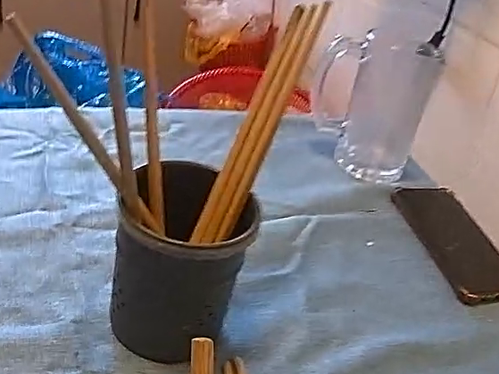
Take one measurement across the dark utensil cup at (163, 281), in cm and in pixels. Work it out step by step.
Physical size ~ 12.4 cm
Opposite edges: (136, 354), (207, 167)
Size in the image = sqrt((207 - 136)**2 + (354 - 167)**2) = 200 px
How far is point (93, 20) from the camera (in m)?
1.361
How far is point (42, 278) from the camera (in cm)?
38.4
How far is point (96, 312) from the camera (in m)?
0.367
